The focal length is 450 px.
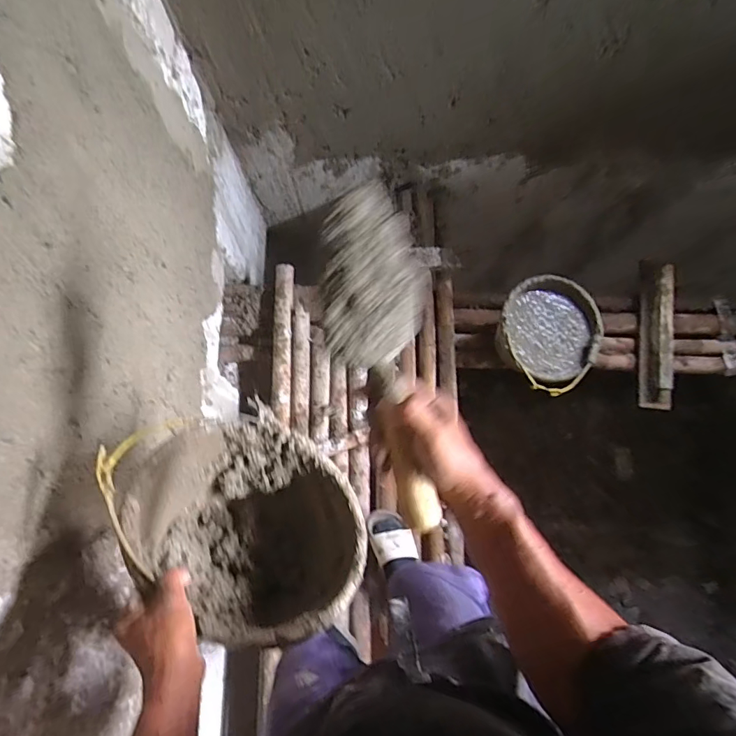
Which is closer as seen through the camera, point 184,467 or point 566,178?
point 184,467

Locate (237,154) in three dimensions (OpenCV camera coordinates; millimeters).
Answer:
(-382, -622, 1318)

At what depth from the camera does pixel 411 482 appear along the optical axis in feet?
1.223

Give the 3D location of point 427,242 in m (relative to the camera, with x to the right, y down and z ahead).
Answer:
(0.188, -0.396, 1.443)

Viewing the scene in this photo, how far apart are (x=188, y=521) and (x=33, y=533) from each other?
0.605ft

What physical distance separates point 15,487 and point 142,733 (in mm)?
306

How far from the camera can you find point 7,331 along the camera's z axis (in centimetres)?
47.9

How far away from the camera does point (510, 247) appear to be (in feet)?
5.715

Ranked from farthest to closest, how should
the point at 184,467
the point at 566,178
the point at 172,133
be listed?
the point at 566,178, the point at 172,133, the point at 184,467

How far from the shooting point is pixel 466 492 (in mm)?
370

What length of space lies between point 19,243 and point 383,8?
0.819 meters

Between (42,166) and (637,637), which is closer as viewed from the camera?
(637,637)

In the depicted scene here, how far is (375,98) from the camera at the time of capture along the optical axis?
1.125 m

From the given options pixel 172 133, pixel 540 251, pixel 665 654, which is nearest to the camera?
pixel 665 654

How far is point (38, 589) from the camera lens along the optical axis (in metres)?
0.540

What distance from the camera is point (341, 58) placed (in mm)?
1019

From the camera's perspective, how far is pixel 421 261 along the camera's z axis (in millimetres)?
1364

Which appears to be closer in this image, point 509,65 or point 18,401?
point 18,401

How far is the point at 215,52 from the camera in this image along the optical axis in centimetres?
100.5

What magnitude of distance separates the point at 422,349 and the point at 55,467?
956mm

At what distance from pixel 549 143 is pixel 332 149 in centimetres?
61.5

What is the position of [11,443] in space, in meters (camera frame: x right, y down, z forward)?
(-0.392, 0.083, 0.482)

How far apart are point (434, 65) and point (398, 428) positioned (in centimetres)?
98.7
